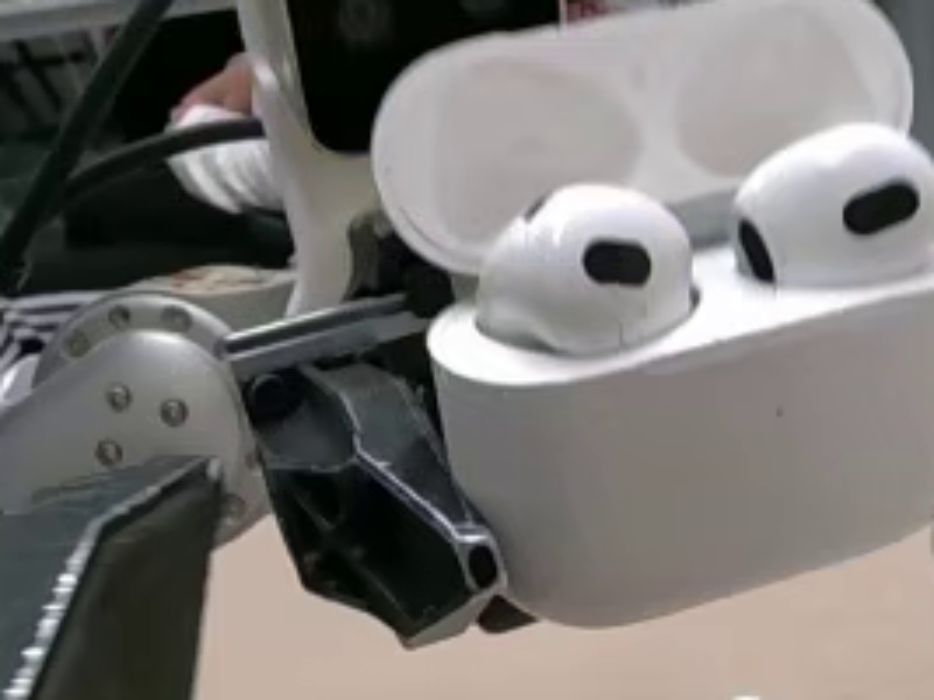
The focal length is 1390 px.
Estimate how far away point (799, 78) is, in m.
0.14
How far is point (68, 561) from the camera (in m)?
0.08
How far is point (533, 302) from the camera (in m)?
0.13
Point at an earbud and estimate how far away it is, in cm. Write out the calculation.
Pixel: (844, 211)
Opposite edges: (841, 127), (841, 285)
Size in the image = 285 - 127 = 158 px
Real size ≈ 1.5 cm
Depth = focal length * real size / size in the image = 1390 * 1.5 / 158 = 13.2 cm
